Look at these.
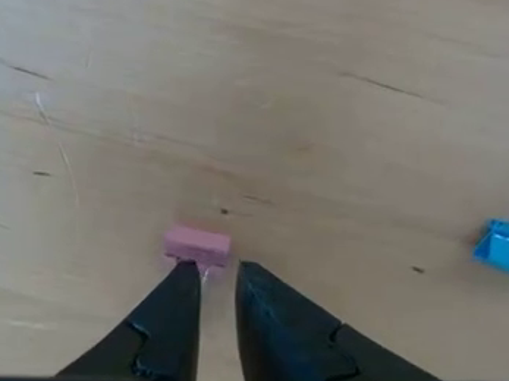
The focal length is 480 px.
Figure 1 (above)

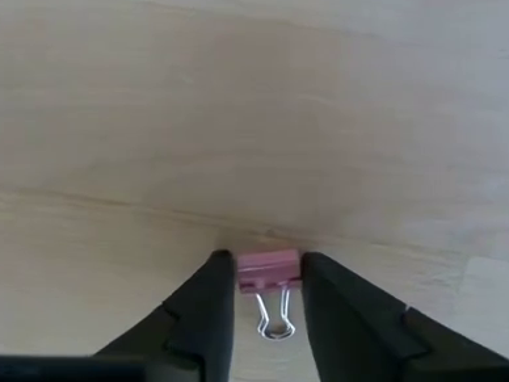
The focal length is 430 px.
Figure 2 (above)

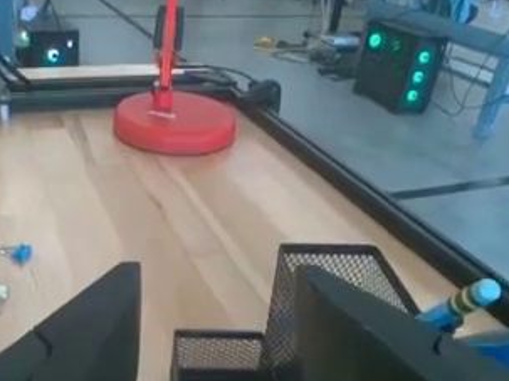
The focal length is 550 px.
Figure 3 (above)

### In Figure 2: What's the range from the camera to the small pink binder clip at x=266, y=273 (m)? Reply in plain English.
0.099 metres or so.

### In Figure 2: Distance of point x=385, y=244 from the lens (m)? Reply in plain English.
Looks like 0.102 metres.

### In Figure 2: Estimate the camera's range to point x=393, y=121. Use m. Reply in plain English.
Looks like 0.094 metres.

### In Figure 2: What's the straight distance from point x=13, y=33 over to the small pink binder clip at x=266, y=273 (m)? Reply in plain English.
0.075 metres or so.

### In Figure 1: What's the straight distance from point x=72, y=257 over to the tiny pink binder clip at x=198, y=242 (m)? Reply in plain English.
It comes to 0.034 metres.

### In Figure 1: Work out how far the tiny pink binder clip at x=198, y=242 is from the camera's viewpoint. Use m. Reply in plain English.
0.116 metres, roughly.

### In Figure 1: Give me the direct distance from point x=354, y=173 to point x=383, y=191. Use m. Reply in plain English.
Straight line: 0.008 metres.

